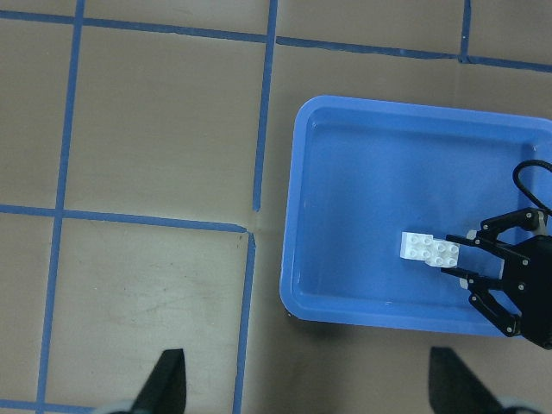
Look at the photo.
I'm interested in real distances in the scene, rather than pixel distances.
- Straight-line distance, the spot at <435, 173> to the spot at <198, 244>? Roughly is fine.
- 0.31 m
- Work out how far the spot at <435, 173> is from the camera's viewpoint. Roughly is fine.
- 0.51 m
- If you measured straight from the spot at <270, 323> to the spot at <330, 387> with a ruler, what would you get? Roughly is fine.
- 0.11 m
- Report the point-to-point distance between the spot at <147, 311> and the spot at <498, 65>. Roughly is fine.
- 0.54 m
